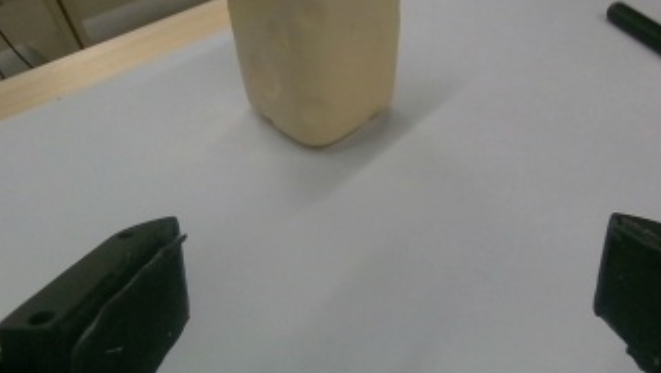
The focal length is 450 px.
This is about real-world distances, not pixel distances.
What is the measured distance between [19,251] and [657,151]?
38.2 cm

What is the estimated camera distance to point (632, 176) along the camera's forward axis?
0.878 ft

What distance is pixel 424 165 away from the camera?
27.8 cm

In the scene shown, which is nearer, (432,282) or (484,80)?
(432,282)

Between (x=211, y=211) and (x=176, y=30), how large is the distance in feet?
0.868

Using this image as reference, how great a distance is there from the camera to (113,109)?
32.7cm

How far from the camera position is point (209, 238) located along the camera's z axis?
24.4 cm

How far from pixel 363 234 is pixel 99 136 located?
0.193 meters

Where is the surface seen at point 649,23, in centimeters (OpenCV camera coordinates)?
(26.3, -13.4, 36.6)

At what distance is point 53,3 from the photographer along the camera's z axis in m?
1.241

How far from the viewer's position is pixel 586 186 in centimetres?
26.2

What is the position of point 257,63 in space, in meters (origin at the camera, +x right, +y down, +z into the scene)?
(-0.042, -0.072, 0.269)

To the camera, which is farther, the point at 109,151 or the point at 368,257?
the point at 109,151

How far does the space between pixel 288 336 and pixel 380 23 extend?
17.3cm

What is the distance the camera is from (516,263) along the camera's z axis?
8.93 inches

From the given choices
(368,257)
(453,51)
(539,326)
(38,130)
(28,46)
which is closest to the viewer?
(539,326)

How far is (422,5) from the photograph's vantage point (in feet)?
1.406

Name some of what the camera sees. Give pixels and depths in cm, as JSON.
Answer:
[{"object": "cup", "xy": [313, 42], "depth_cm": 23.1}]
